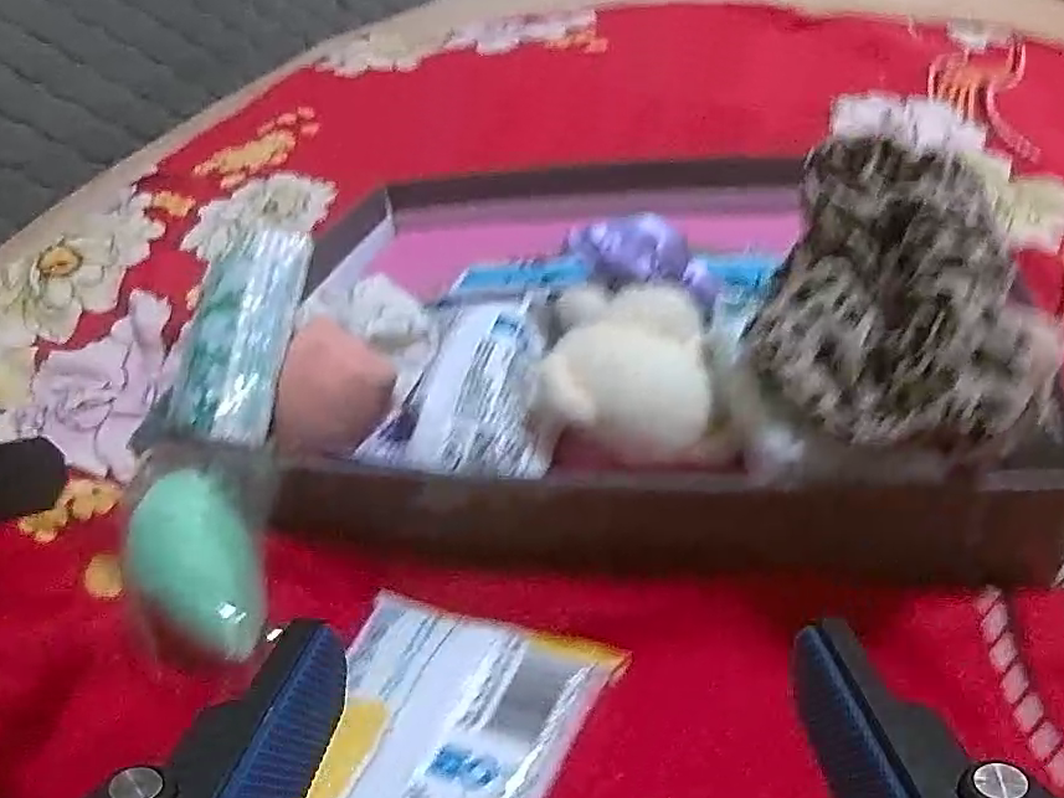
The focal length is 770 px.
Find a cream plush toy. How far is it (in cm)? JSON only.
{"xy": [626, 374], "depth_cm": 21.2}
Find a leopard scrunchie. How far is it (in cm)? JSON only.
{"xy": [888, 329], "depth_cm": 17.5}
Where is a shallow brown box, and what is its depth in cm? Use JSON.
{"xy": [998, 525], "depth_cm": 17.0}
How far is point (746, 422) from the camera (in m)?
0.20
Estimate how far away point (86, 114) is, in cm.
61.4
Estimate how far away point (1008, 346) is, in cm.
15.1
